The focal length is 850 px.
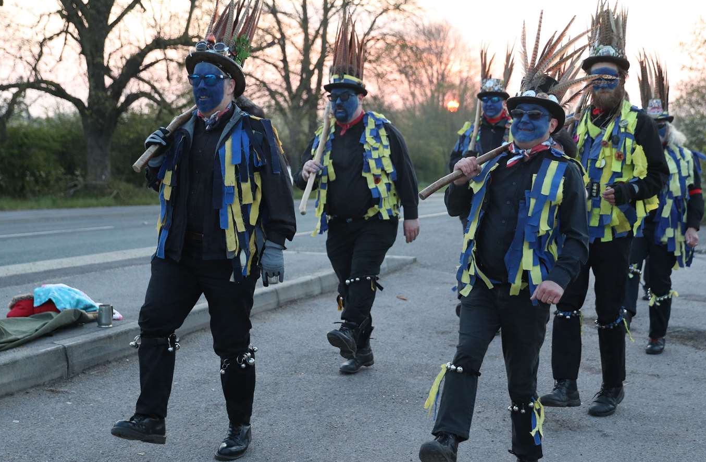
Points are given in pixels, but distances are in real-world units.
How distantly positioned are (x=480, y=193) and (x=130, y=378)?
276 centimetres

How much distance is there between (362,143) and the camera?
594 centimetres

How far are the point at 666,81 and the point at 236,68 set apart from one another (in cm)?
468

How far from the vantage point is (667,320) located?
6842 mm

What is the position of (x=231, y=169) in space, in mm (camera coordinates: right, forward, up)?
(-588, 4125, 299)

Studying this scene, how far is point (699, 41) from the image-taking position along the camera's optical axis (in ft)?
105

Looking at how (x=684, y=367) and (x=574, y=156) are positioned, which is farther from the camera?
(x=684, y=367)

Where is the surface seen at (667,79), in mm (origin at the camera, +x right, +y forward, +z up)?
(2827, 7612, 1362)

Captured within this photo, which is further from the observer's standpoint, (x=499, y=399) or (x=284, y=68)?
(x=284, y=68)

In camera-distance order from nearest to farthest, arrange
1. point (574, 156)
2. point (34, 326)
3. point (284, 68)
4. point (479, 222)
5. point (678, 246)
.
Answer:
point (479, 222), point (574, 156), point (34, 326), point (678, 246), point (284, 68)

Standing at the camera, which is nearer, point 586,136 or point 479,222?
point 479,222

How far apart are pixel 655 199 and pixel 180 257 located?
308cm

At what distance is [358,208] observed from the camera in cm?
584

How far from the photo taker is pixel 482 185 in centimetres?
397

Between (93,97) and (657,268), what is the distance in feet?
68.0

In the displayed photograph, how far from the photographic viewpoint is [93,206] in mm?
23557

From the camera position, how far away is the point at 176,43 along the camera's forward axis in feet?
80.8

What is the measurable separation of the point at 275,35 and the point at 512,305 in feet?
99.5

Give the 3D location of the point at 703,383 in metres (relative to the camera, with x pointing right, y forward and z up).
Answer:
(2.43, 5.81, -1.05)

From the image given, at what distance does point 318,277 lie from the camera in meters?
8.90

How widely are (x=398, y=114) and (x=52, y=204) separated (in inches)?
1066

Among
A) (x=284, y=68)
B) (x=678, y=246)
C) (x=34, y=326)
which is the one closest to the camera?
(x=34, y=326)

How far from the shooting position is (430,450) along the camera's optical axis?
3.49 meters
